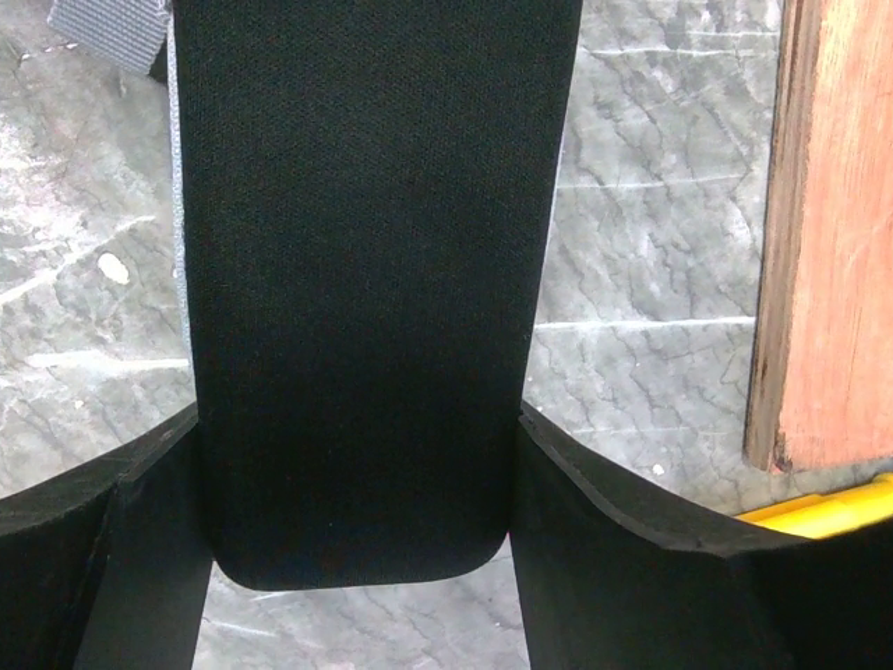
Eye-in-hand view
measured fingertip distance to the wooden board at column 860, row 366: 150mm.
